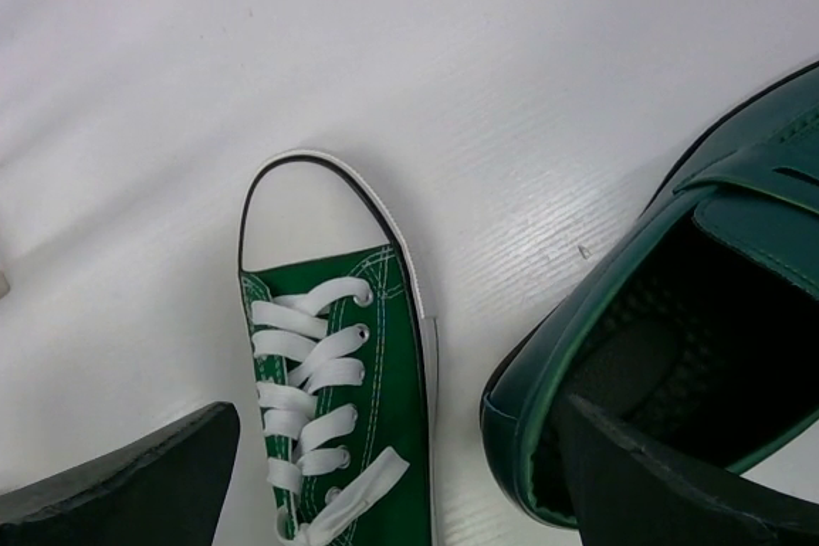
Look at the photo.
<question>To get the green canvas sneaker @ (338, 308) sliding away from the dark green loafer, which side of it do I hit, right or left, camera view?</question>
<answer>right</answer>
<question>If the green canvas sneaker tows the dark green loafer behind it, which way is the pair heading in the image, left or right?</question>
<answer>left</answer>
